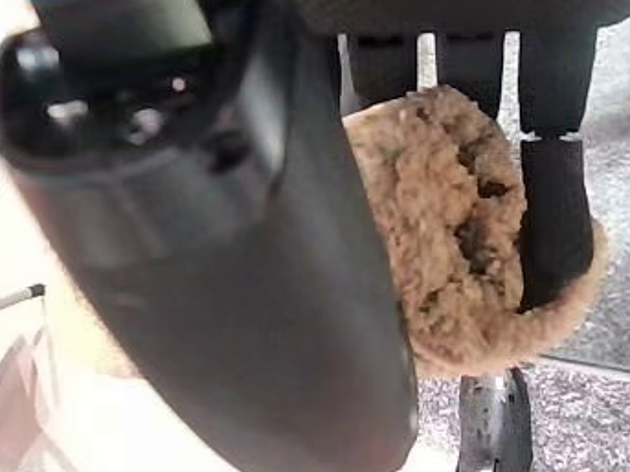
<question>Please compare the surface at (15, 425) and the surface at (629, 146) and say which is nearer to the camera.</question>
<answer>the surface at (629, 146)</answer>
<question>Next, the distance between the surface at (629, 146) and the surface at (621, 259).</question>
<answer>10.8 centimetres</answer>
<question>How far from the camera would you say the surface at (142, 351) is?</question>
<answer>7.0 centimetres</answer>
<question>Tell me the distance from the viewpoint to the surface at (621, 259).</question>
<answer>47.7 centimetres</answer>
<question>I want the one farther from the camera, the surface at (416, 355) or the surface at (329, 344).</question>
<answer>the surface at (416, 355)</answer>
